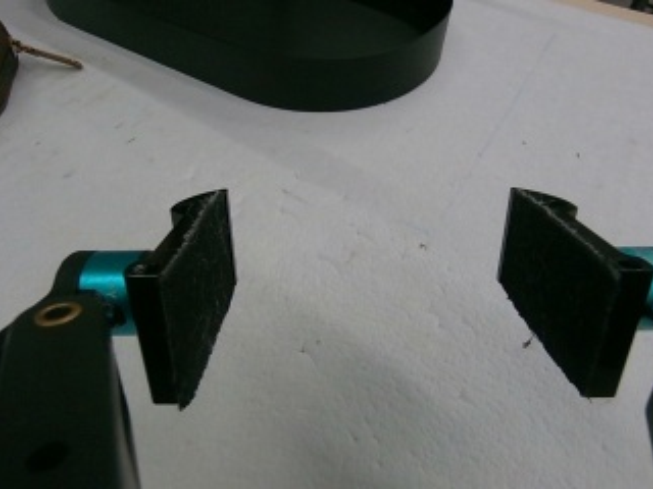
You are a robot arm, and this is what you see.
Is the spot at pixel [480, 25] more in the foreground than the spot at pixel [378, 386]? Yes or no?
No
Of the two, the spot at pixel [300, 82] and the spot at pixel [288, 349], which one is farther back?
The spot at pixel [300, 82]
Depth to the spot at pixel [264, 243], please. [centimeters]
Approximately 17.4 cm
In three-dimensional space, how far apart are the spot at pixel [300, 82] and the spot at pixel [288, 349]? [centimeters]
Approximately 13.4 cm
